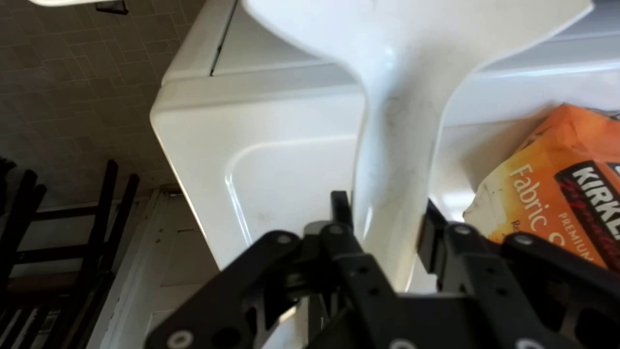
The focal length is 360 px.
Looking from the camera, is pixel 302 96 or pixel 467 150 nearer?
pixel 302 96

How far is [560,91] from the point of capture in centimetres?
23.4

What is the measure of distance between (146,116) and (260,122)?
1227mm

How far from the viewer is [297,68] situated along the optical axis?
24.9 centimetres

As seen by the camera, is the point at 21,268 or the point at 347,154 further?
the point at 21,268

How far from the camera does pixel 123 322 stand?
45.87 inches

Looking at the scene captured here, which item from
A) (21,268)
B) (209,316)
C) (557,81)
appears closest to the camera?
(209,316)

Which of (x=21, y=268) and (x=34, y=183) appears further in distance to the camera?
(x=34, y=183)

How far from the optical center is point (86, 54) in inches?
45.15

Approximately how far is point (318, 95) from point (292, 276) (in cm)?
14.1

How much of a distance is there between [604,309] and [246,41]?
278 mm

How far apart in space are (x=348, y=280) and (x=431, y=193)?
22.5 centimetres

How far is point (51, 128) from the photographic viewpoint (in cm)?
132.9

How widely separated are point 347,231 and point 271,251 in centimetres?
2.9

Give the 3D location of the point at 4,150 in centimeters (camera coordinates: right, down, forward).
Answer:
(-119.8, -9.8, 138.4)

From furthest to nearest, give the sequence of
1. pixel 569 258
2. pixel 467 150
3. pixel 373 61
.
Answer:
pixel 467 150, pixel 373 61, pixel 569 258

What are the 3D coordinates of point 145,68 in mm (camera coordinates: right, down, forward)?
(-558, -356, 1183)

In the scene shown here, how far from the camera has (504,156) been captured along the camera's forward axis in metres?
0.272

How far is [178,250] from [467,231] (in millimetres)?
1394

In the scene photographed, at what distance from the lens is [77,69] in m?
1.179

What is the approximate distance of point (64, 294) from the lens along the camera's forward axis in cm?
115.1

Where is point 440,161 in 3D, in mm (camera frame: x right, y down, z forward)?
(98, -11, 273)

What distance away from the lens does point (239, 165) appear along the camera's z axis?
0.869ft
